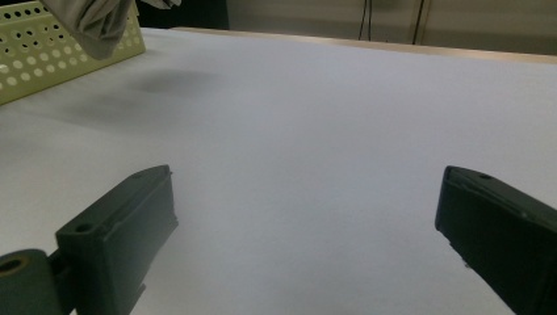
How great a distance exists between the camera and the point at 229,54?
435 millimetres

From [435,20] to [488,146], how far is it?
52.06 inches

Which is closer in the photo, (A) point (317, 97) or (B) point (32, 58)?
(A) point (317, 97)

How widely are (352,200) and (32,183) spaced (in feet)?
0.80

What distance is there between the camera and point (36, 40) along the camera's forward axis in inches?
13.82

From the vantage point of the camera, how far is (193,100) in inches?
12.43

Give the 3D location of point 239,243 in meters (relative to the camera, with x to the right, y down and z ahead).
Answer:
(-0.022, 0.050, 0.165)

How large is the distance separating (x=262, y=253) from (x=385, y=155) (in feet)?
0.40

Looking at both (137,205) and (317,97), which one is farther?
(317,97)

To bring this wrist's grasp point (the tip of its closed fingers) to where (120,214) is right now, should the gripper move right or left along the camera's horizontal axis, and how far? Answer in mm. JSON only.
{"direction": "left", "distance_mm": 44}

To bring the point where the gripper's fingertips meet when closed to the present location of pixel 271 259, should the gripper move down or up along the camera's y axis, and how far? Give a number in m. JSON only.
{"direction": "down", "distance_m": 0.049}

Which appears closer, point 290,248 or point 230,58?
point 290,248

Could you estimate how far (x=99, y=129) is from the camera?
0.28 m

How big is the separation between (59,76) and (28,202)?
0.26 metres

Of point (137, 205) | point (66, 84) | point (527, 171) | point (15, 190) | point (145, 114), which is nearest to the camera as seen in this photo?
point (137, 205)

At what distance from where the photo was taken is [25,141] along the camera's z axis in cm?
27.4

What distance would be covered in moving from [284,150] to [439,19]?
1384 mm

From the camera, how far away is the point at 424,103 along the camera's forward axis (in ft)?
0.90

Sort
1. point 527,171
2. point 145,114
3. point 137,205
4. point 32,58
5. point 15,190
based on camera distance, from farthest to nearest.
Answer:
point 32,58 → point 145,114 → point 15,190 → point 527,171 → point 137,205

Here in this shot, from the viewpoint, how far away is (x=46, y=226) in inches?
7.25

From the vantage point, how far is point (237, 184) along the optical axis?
0.20 m

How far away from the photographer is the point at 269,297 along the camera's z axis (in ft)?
0.46

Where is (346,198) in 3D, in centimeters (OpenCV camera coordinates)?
(4.4, 2.7, 18.6)

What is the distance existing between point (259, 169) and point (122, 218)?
154 mm

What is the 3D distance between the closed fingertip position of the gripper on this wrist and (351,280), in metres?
0.07

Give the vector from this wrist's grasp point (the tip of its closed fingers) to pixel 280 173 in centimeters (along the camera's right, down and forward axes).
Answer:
(-0.7, 0.6, 9.7)

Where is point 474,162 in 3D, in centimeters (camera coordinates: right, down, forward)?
(14.1, 0.4, 20.3)
